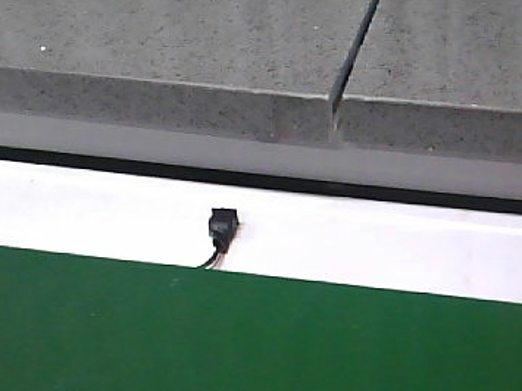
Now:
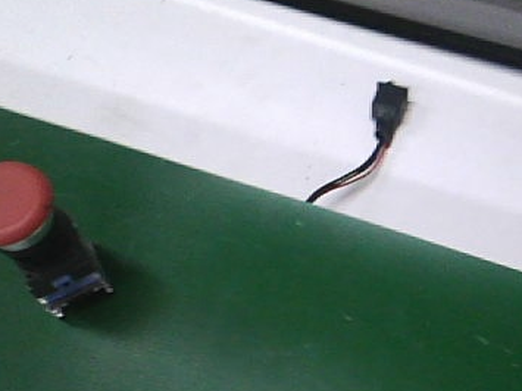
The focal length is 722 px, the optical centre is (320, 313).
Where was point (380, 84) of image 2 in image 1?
[214, 210]
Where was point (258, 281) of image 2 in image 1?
[111, 318]
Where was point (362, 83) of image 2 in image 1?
[199, 214]
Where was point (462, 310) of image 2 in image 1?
[282, 314]
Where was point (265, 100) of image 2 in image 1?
[119, 233]
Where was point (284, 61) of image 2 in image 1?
[134, 207]
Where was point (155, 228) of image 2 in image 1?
[20, 295]
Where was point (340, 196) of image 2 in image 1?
hidden
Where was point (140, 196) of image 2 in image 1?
[6, 275]
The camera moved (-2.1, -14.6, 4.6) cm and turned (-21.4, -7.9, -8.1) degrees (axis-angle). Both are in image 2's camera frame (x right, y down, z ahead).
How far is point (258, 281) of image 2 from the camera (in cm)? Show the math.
Match in image 1: (111, 318)
Lens distortion: small
Corrected for the turn = (111, 318) rotated by (21.4, 7.9, 8.1) degrees = (226, 16)
Disparity in y = 16 - 281 = -265 px
Pixels from centre = 16 - 313 = -297 px
Depth = (focal length · move down - pixels from centre · move ahead) / disparity = (722 · (-14.6) - (-297) · 4.6) / (-265) = (-10541.2 - (-1366.2)) / (-265) = -9175 / (-265) = 34.6 cm
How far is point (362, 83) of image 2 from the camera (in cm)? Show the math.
Match in image 1: (199, 214)
Lens distortion: small
Corrected for the turn = (199, 214) rotated by (21.4, 7.9, 8.1) degrees = (329, -98)
Disparity in y = -98 - 83 = -181 px
Pixels from centre = -98 - 313 = -411 px
Depth = (focal length · move down - pixels from centre · move ahead) / disparity = (722 · (-14.6) - (-411) · 4.6) / (-181) = (-10541.2 - (-1890.6)) / (-181) = -8650.6 / (-181) = 47.8 cm
